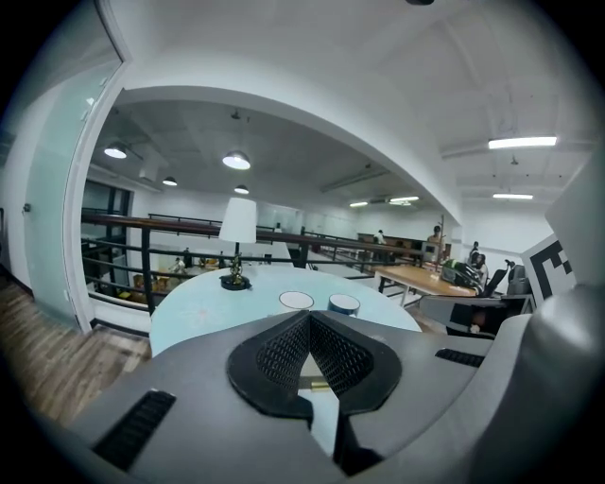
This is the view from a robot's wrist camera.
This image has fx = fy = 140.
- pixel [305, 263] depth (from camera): 1.28 meters
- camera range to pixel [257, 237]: 1.07 meters
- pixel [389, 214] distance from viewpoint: 5.82 meters
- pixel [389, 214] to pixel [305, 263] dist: 6.02 meters
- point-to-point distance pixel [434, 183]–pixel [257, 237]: 3.38 meters
